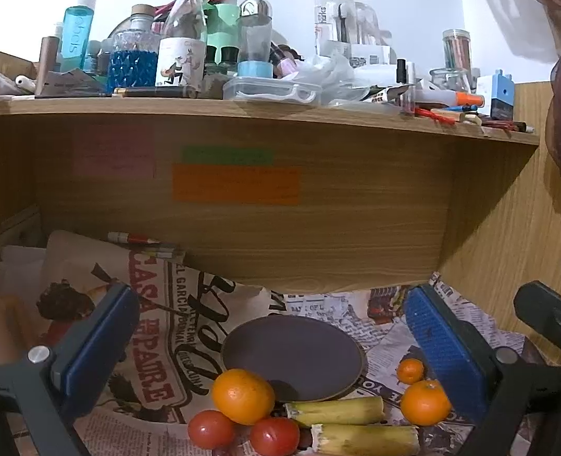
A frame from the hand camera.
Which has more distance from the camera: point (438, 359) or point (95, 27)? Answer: point (95, 27)
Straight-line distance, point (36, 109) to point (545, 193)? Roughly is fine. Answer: 25in
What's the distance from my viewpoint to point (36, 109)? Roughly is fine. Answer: 9in
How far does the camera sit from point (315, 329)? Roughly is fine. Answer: 20in
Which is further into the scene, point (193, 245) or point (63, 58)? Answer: point (193, 245)
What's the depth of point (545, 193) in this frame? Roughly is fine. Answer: 14in
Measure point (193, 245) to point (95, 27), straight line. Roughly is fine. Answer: 17in
